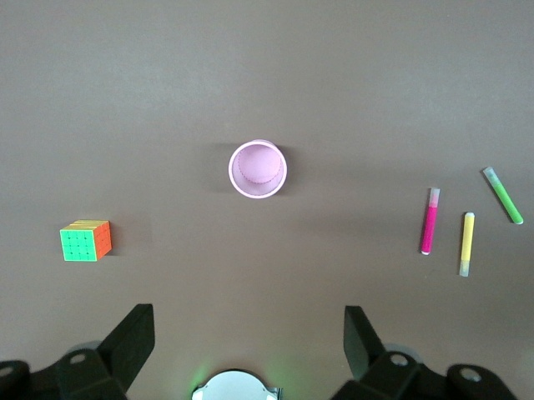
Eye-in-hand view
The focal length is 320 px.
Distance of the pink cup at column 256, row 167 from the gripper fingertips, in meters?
0.443

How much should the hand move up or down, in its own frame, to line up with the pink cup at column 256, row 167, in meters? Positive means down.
-0.091

